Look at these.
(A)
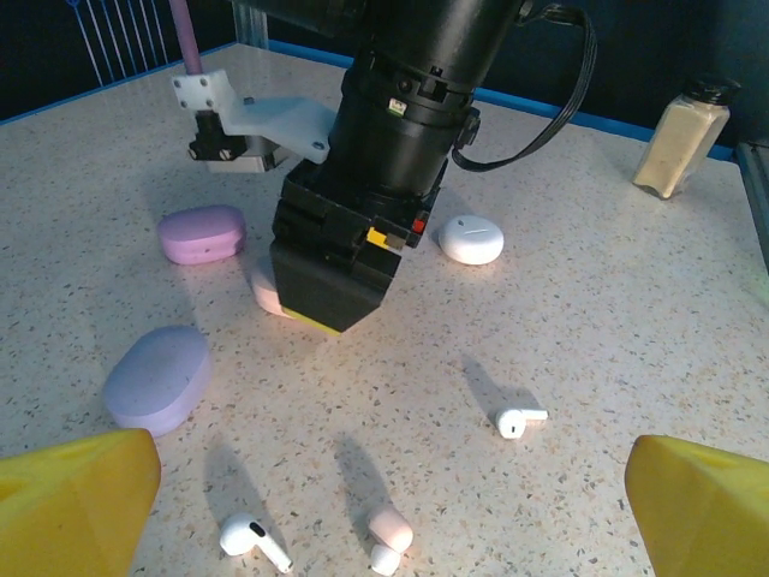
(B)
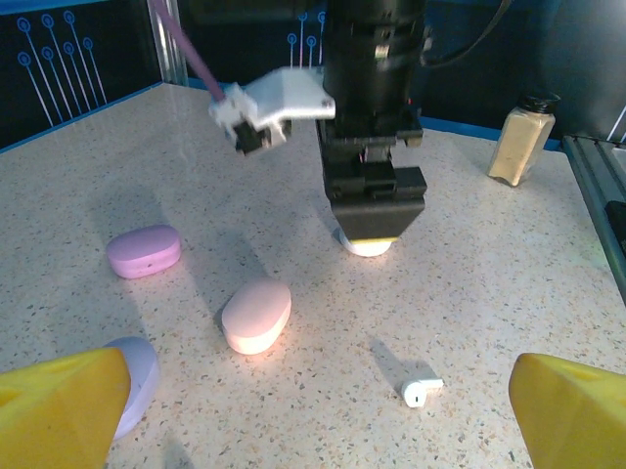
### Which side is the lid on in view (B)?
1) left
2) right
2)

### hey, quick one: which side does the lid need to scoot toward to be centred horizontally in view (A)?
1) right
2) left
2)

